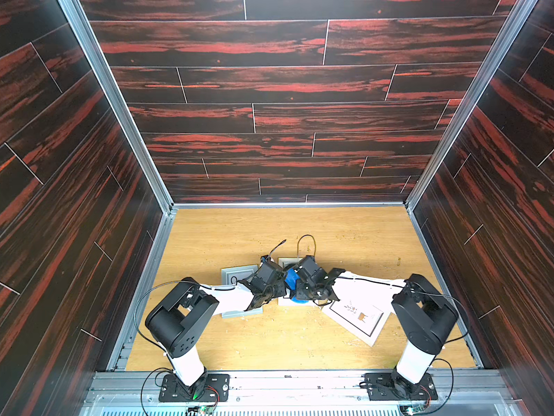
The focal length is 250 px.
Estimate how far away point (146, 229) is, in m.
1.089
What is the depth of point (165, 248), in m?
1.087
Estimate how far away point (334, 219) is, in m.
1.184
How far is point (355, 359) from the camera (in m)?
0.811
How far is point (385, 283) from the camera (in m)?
0.540
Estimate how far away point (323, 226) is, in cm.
115.1
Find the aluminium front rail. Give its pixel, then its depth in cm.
(248, 392), 74.8 cm
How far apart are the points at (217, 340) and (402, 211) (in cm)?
99.1
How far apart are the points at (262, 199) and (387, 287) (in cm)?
82.5
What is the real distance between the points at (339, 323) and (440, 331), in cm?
42.7
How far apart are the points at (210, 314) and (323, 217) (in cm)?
81.3
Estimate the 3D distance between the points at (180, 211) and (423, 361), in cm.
110.3
